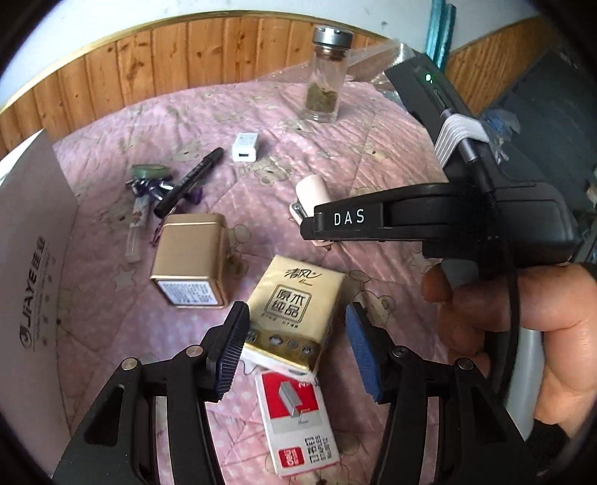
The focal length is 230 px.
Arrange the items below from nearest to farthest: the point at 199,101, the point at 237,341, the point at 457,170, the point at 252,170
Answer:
the point at 457,170 → the point at 237,341 → the point at 252,170 → the point at 199,101

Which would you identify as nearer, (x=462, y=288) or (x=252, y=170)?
(x=462, y=288)

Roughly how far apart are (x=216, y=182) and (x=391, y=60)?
2.570 ft

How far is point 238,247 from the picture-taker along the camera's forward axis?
0.622ft

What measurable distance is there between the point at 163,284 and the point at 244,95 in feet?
1.570

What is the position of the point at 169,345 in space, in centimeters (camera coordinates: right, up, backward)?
(-8.8, -6.8, -13.2)

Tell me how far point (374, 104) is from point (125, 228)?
61.1 cm

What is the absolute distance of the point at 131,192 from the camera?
215 millimetres

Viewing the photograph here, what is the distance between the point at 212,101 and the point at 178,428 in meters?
0.527

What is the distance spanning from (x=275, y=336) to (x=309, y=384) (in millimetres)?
38

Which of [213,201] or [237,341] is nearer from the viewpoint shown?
[237,341]

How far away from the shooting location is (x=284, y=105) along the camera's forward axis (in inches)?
15.78

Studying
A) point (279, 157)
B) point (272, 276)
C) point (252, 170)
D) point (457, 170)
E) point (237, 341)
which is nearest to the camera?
point (457, 170)

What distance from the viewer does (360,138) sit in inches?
13.70

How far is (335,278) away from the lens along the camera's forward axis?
147 mm

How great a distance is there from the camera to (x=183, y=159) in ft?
0.851

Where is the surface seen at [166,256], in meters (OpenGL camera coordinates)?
(-0.079, -0.006, -0.127)

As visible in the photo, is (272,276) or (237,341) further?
(272,276)

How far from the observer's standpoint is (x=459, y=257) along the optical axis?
0.236 ft

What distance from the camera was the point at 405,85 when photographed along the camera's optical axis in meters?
0.083

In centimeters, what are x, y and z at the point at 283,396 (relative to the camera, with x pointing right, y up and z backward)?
(-0.7, -8.6, -11.3)

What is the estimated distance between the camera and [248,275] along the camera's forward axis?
0.175m
